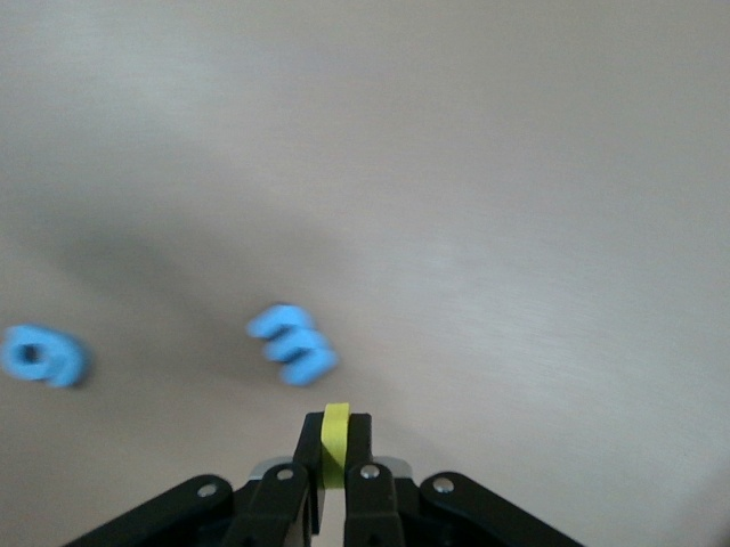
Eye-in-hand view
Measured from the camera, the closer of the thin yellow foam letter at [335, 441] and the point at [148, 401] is the thin yellow foam letter at [335, 441].
